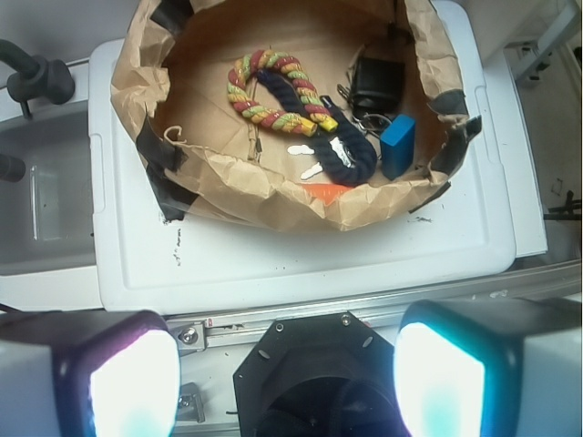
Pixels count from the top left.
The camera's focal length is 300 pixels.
Compute the depth of the crumpled brown paper bag at [272, 196] in camera coordinates. Reply in plain English.
Answer:
From where the picture was taken, the crumpled brown paper bag at [272, 196] is about 179 millimeters away.
Please tell me the depth of the metal rail at [363, 309] as seen from the camera. Reply in plain English.
Answer:
The camera depth at the metal rail at [363, 309] is 277 millimeters.
What is the depth value of the white tray at [301, 255]? Reply in plain English.
Answer:
Measured from the camera, the white tray at [301, 255] is 279 millimeters away.
quick q: the spot at [470, 77] under 500 millimeters from the cam?
Answer:
yes
From the camera, how far is the spot at [276, 259]? Reply in plain English.
Answer:
The camera depth at the spot at [276, 259] is 280 millimeters.
In this image, is the spot at [192, 296] over 500 millimeters away from the camera?
Answer:
no
What's the length of the vector from the spot at [276, 259] to the metal rail at [363, 309]? Reply in plain English.
Answer:
The spot at [276, 259] and the metal rail at [363, 309] are 94 millimeters apart.
Work out how far the spot at [301, 151] is from the camera's viewpoint. Reply in plain English.
Answer:
The spot at [301, 151] is at a depth of 288 millimeters.
